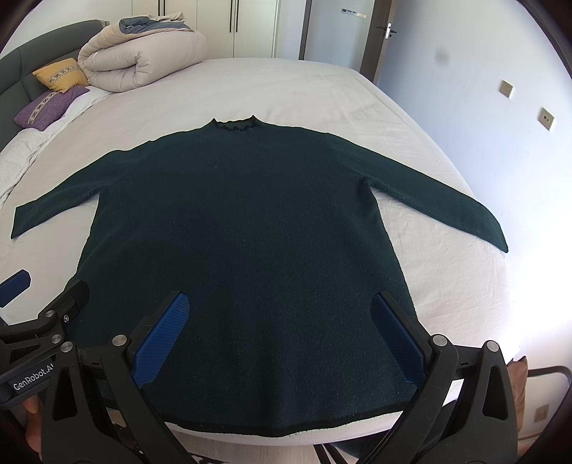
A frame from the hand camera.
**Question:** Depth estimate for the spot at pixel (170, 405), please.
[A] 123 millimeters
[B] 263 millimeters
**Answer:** A

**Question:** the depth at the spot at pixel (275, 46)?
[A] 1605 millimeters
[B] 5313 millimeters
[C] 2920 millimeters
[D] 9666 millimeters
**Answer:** A

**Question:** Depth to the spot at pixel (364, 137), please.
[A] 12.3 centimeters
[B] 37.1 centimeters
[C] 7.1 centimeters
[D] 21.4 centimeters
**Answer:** B

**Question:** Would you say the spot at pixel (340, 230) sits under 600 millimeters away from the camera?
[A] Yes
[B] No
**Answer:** A

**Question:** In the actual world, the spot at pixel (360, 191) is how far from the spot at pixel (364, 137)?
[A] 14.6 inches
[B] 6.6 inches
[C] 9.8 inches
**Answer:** B

